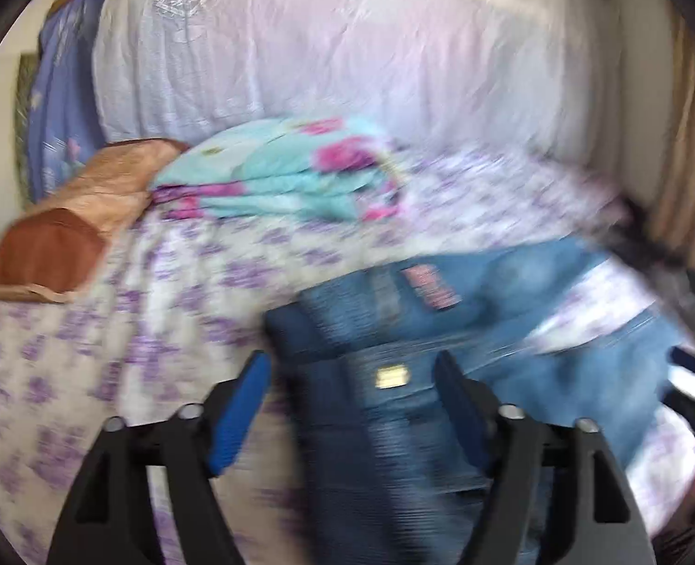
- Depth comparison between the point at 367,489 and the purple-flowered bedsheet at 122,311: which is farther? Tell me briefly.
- The purple-flowered bedsheet at 122,311 is more distant.
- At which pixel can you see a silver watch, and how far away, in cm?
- I don't see any silver watch in this image.
